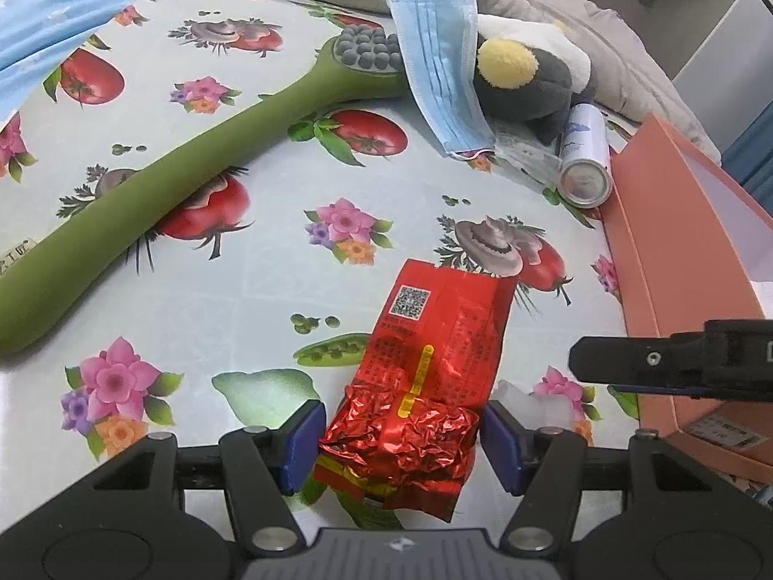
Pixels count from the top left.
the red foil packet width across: 0.048 metres
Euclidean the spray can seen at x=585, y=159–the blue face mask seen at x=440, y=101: 0.154 metres
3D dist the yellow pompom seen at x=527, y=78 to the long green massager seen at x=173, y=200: 0.323 metres
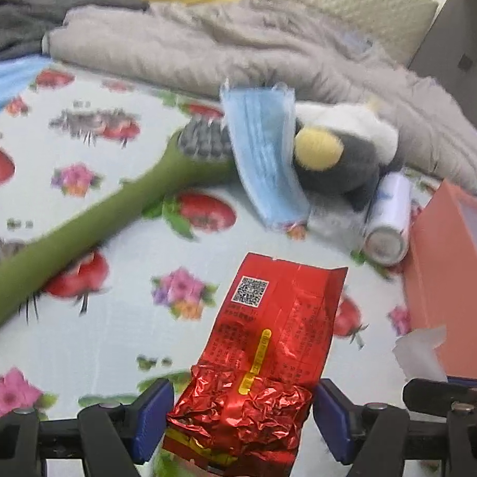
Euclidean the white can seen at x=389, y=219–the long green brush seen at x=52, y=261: 0.379 metres
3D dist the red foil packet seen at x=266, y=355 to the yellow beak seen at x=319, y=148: 0.338 metres
